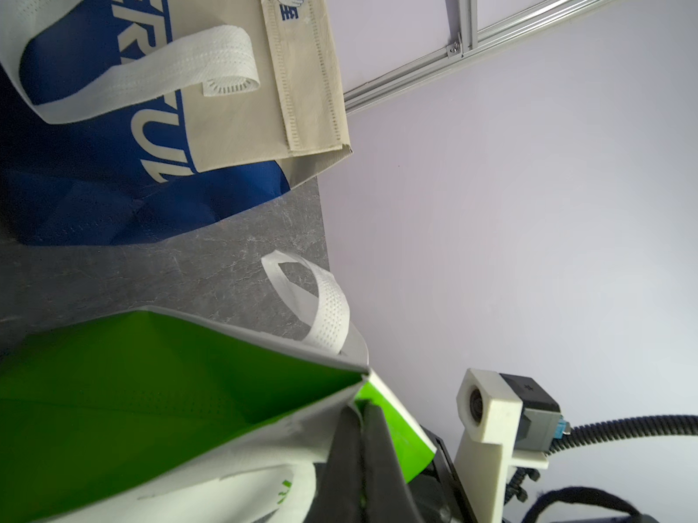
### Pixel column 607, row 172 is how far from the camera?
0.544m

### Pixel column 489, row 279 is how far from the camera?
0.620m

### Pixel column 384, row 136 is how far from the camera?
0.711m

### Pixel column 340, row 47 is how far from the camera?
0.595m

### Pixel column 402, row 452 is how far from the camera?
0.107m

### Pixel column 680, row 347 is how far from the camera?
0.503m

